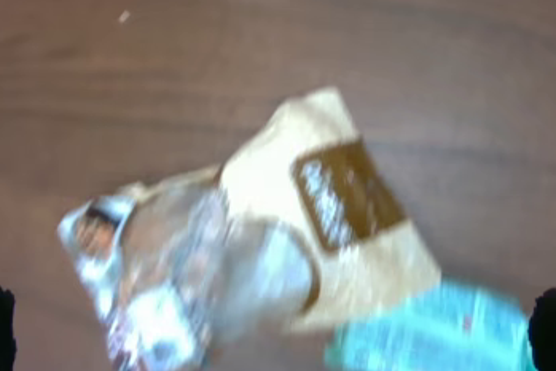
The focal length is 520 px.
(1) From this vantage point, how far off is the snack bag at (270, 244)? Report lengths in cm. Digits only.
Solution: 34.9
(2) To get my fingers lined up with the green packet at (443, 349), which way and how far do I move sideways? Report lengths in cm. Digits only. Use signs: + is right.
Solution: +9.9
(3) Would the jaws have to travel up or down in the wrist-cam image to be aimed directly at the green packet at (443, 349)?
Solution: down
